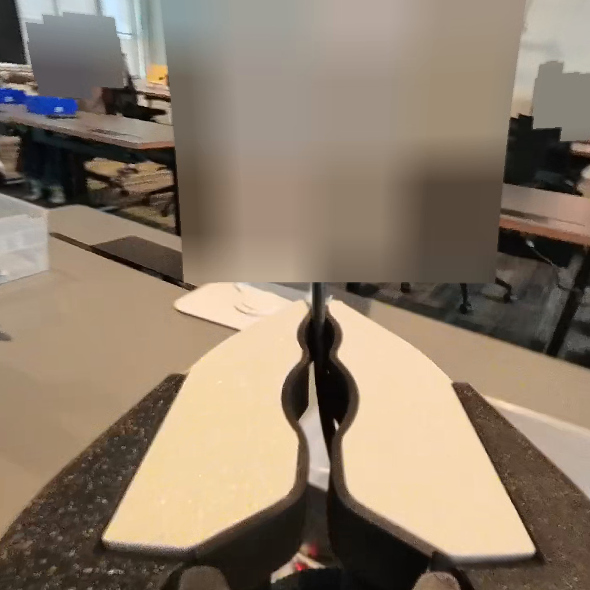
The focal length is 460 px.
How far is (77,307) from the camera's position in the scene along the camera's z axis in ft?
2.225

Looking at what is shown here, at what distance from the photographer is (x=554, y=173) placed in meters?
2.923

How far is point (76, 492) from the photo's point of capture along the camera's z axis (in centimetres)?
7.0

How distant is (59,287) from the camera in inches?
28.86

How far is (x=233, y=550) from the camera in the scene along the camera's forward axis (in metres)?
0.063

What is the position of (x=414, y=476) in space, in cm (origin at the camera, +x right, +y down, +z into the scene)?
(2.0, 3.1, 7.2)

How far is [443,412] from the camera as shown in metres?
0.086

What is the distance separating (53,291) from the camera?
2.380 feet

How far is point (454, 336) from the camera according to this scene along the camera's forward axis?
0.666m

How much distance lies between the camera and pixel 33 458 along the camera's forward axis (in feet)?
1.344
